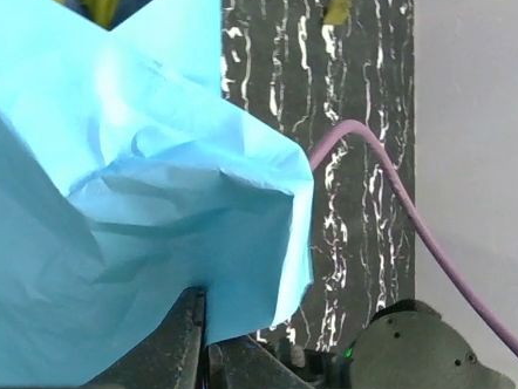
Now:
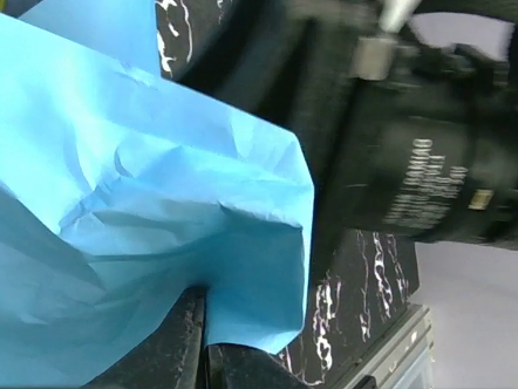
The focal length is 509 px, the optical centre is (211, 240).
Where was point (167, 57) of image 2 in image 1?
[227, 79]
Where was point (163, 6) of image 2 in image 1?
[230, 34]
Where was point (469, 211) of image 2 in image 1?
moved
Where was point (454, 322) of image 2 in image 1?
hidden
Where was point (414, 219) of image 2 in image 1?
moved
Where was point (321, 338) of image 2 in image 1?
hidden
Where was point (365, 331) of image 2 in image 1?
hidden
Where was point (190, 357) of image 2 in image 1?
on the gripper
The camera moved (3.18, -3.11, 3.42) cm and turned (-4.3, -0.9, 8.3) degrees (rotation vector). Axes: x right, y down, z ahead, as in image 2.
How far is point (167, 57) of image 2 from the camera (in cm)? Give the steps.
In image 1: (227, 79)
Lens distortion: small
Without the rotation = (227, 79) rotated by (4.3, 0.9, -8.3) degrees = (209, 35)
Parallax in x = 209 − 167 = 42 px
Pixels from centre = 209 − 211 = -2 px
Depth = (focal length × move right − pixels from centre × move ahead) ÷ parallax = (509 × 3.18 − (-2) × 3.42) ÷ 42 = (1618.62 − (-6.84)) ÷ 42 = 1625.46 ÷ 42 = 38.7 cm
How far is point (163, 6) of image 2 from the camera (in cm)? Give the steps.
In image 1: (230, 34)
Lens distortion: small
Without the rotation = (230, 34) rotated by (4.3, 0.9, -8.3) degrees = (205, -13)
Parallax in x = 205 − 163 = 42 px
Pixels from centre = 205 − 211 = -6 px
Depth = (focal length × move right − pixels from centre × move ahead) ÷ parallax = (509 × 3.18 − (-6) × 3.42) ÷ 42 = (1618.62 − (-20.52)) ÷ 42 = 1639.14 ÷ 42 = 39.0 cm
